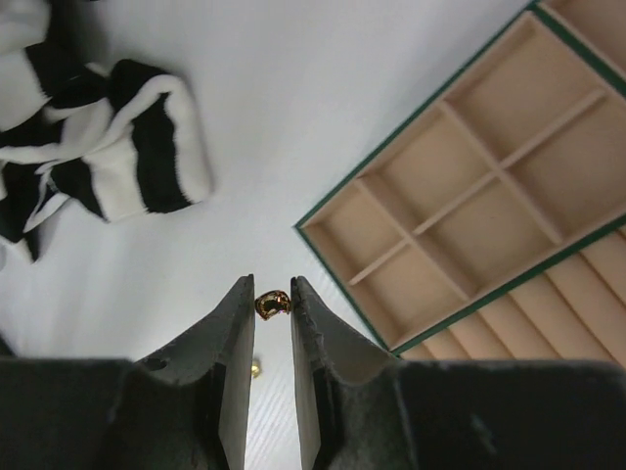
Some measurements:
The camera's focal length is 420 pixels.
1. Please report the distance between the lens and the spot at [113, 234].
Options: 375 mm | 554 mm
375 mm
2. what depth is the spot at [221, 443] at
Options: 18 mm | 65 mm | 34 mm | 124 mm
65 mm
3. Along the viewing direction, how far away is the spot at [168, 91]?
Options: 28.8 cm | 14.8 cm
28.8 cm
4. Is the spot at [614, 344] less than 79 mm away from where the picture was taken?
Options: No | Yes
No
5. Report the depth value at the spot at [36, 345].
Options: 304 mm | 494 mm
494 mm
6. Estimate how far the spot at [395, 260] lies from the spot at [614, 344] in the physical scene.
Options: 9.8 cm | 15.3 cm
9.8 cm
